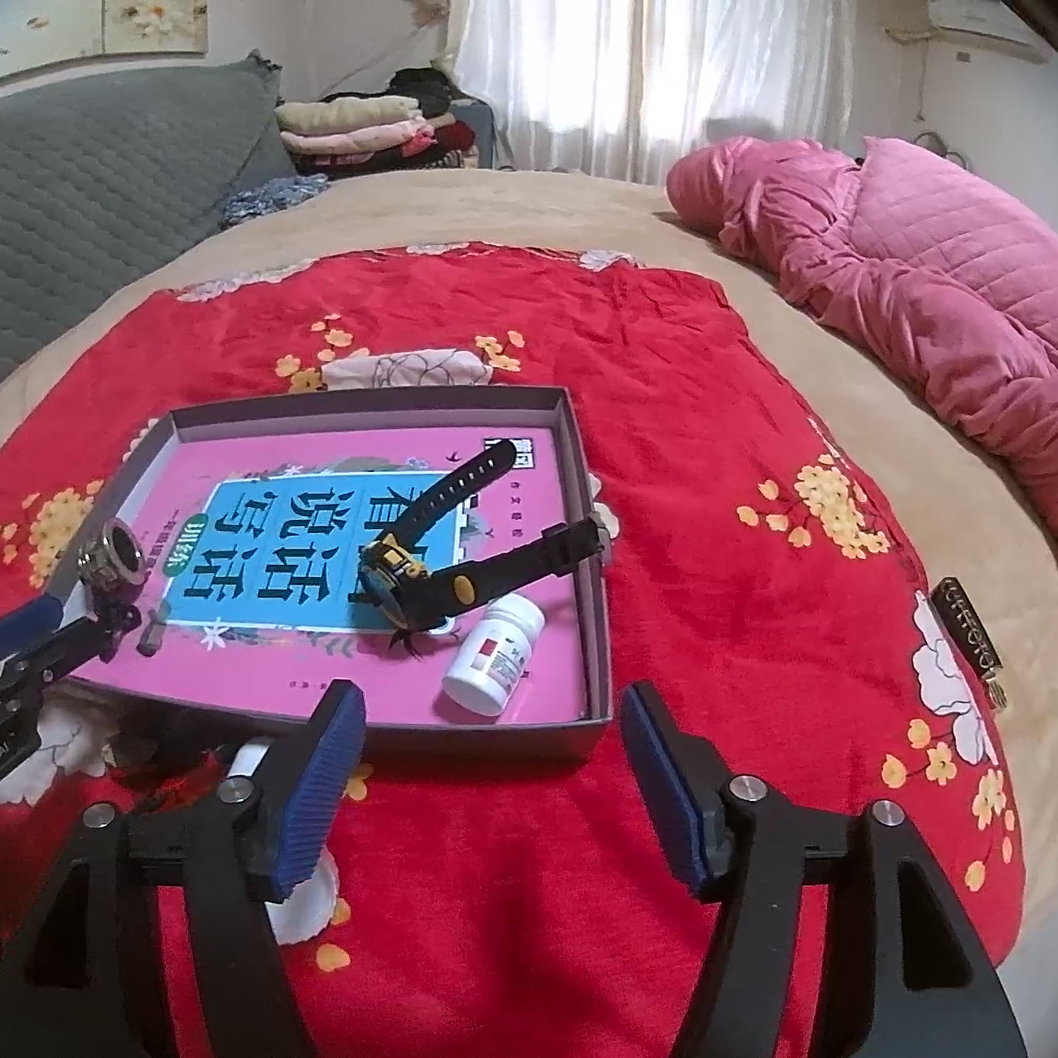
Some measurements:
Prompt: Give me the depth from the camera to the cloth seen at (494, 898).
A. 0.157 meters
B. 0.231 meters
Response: A.

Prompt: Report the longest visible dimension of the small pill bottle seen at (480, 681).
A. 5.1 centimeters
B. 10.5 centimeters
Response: A.

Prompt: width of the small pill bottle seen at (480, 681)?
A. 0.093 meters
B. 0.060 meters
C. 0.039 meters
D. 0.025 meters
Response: D.

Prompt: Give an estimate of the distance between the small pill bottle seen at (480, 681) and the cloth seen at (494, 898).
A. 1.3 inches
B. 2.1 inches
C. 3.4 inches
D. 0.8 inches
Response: C.

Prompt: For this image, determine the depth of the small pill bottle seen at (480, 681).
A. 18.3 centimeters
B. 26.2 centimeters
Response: A.

